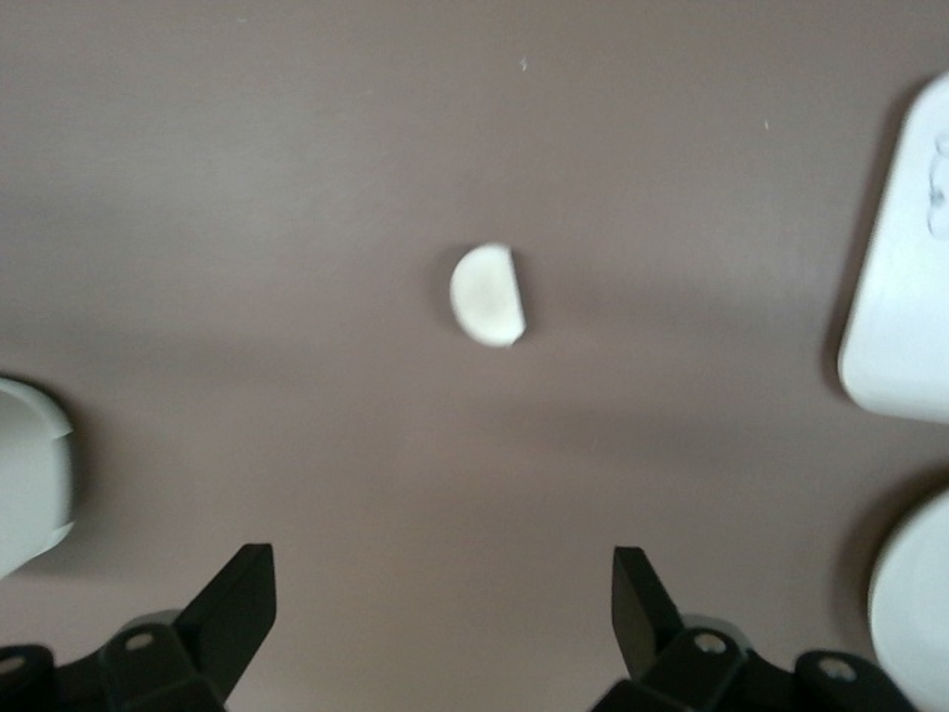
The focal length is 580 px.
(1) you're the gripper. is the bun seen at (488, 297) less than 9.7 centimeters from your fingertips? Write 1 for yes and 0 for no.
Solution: 0
